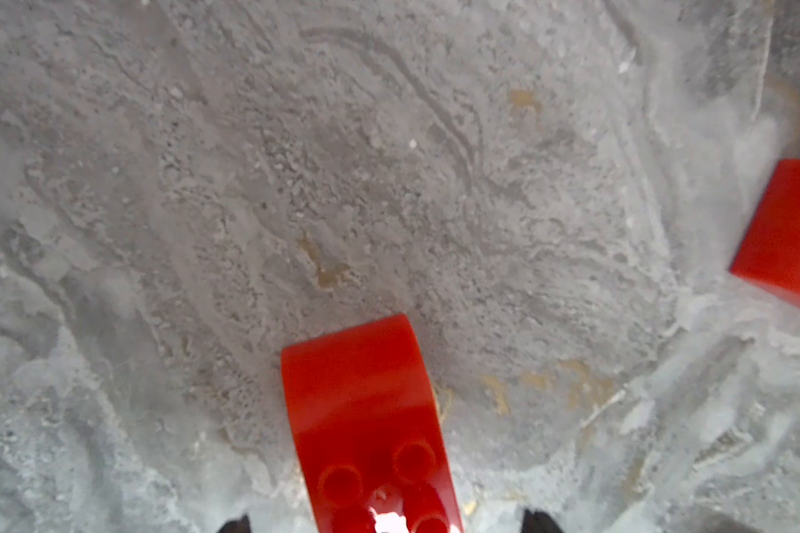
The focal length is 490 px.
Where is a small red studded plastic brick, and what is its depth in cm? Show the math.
Location: (363, 411)
Opposite edges: (301, 467), (439, 430)
Apparent size = √((439 - 301)² + (467 - 430)²) = 143 px
Actual size ≈ 3.0 cm
Depth = focal length × actual size / apparent size = 490 × 3.0 / 143 = 10.3 cm
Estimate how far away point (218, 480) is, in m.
0.119
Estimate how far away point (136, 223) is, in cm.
11.0
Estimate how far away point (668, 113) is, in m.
0.123
